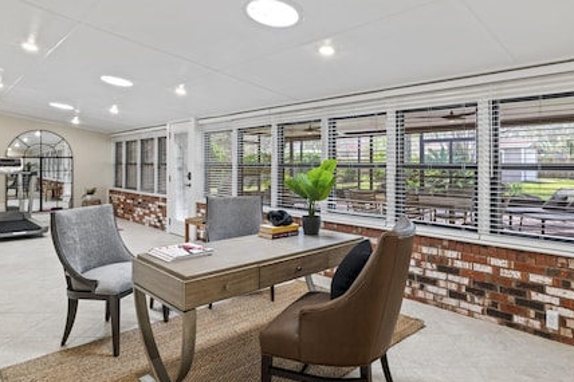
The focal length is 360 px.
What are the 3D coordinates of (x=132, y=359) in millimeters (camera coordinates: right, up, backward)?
(-1020, -1114, -2657)

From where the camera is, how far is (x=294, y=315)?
2084mm

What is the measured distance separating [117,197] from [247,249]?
7.96 metres

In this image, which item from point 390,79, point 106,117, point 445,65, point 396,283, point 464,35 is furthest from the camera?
point 106,117

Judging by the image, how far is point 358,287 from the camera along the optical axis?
1727mm

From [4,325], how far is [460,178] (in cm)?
405

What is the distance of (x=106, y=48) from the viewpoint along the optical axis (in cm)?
332

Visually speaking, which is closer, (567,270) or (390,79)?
(567,270)

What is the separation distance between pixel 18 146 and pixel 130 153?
2.30m

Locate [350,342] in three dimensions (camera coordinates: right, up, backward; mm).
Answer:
(314, -715, -1801)

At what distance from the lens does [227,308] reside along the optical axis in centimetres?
353

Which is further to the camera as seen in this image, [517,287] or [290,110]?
[290,110]

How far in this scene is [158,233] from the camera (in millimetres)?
7222

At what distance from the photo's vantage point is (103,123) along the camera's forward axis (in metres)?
8.23

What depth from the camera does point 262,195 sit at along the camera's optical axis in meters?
5.48

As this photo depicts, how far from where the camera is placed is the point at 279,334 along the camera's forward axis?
1921 millimetres

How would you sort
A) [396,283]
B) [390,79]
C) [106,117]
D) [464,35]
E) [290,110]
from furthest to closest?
[106,117] > [290,110] > [390,79] > [464,35] > [396,283]

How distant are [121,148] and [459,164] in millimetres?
8343

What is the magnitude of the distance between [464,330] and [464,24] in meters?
2.35

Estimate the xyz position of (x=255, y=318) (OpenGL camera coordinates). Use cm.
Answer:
(-25, -108, -331)

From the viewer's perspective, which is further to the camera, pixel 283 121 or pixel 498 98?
pixel 283 121

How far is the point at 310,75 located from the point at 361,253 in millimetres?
2078

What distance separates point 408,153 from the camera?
3646 millimetres
